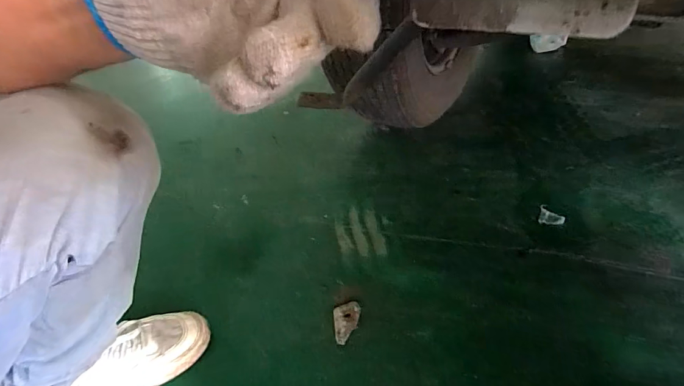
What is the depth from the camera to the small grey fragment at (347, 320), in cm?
61.2
